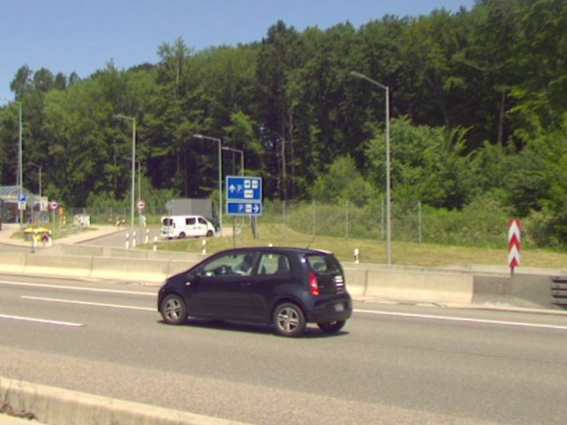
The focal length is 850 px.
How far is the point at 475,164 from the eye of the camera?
5881 centimetres

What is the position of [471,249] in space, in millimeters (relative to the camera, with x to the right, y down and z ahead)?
(9655, 1877, 48148)

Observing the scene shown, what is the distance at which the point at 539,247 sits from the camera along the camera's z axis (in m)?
46.6

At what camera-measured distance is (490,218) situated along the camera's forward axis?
49.9m

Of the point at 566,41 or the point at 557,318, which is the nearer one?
the point at 557,318

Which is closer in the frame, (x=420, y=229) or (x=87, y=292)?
(x=87, y=292)

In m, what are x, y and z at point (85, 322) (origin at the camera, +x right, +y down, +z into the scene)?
(-3.86, 2.08, 16.12)

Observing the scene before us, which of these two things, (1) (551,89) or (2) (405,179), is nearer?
(2) (405,179)

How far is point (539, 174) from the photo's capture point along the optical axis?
5225 centimetres

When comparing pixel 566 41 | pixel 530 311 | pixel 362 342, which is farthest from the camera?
pixel 566 41

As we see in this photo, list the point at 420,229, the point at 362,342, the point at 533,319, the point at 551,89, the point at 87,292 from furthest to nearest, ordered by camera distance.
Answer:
the point at 551,89, the point at 420,229, the point at 87,292, the point at 533,319, the point at 362,342

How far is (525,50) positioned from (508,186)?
2704 cm

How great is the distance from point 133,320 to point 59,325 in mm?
1949

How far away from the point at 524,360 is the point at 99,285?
18643 millimetres

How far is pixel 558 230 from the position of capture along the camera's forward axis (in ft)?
155

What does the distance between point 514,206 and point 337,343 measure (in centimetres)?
4277

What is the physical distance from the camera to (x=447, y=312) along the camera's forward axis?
13893mm

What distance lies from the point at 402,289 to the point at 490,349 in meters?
1.78

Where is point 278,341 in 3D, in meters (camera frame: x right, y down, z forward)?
(-0.13, 2.05, 14.14)

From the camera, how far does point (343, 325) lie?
13.8m

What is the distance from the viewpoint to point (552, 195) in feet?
171

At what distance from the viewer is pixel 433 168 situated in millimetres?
59549

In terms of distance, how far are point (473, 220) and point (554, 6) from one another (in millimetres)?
31137
